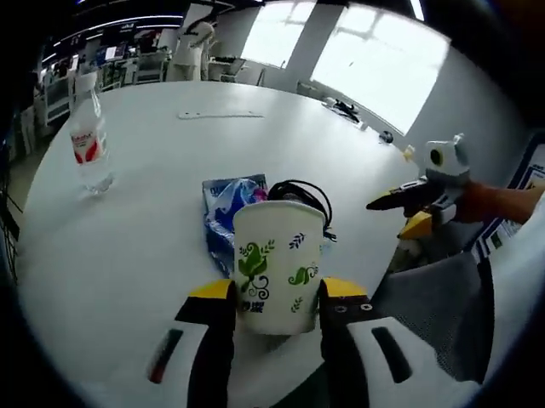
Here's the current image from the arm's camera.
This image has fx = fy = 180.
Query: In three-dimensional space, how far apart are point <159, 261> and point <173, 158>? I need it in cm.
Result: About 19.7 cm, straight-line.
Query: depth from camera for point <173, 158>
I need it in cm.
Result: Its depth is about 27.9 cm.
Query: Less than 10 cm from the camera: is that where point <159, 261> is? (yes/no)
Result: no
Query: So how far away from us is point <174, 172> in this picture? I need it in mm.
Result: Maybe 257 mm.
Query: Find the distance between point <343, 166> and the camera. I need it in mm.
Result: The depth is 497 mm.
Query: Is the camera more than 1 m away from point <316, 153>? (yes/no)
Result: no
